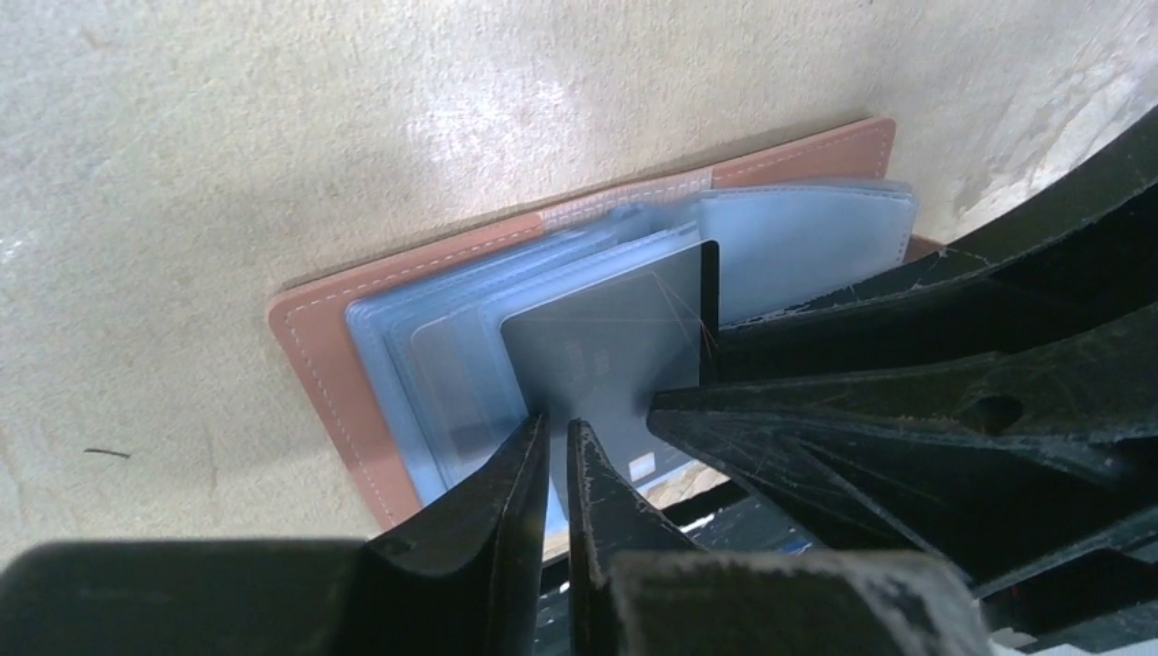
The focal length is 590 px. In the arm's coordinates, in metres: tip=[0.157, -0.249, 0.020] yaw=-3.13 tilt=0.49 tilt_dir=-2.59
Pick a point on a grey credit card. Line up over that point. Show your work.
Grey credit card: at (613, 345)
Where the gripper would land: (533, 390)
Gap right in the picture ≈ 0.017 m
Gap up in the picture ≈ 0.019 m
Picture right, in the arm's axes = (cos(yaw), sin(yaw)) = (cos(-3.13), sin(-3.13)) = (-1.000, -0.012)
Picture up, in the arm's axes = (-sin(yaw), cos(yaw)) = (0.012, -1.000)
Move = gap right × picture right + gap up × picture up = 0.017 × (-1.000, -0.012) + 0.019 × (0.012, -1.000) = (-0.017, -0.019) m
Target = tip + move = (0.157, -0.249) + (-0.017, -0.019) = (0.140, -0.268) m
Distance to move = √((-0.017)² + (-0.019)²) = 0.025 m
Already lined up (within 0.02 m)? 0.025 ≥ 0.02, so no
